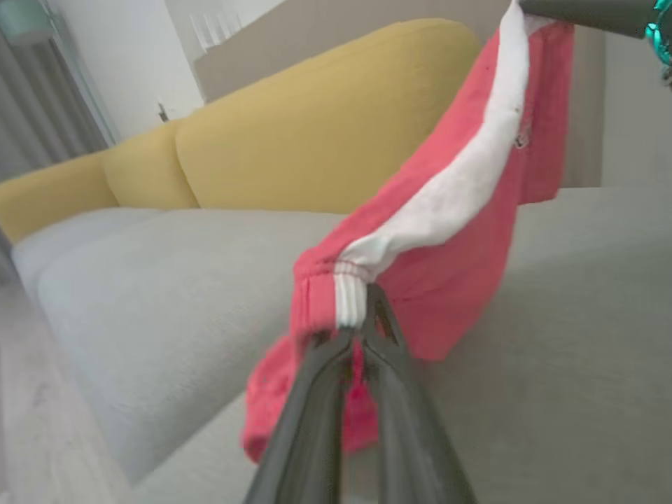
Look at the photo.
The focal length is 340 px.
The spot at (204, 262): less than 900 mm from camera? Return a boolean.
True
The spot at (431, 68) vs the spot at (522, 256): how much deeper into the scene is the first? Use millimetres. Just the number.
258
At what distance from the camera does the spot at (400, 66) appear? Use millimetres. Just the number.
608
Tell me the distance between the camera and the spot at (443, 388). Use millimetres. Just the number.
221
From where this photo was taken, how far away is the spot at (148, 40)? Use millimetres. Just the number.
1741
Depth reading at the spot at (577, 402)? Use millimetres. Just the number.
182
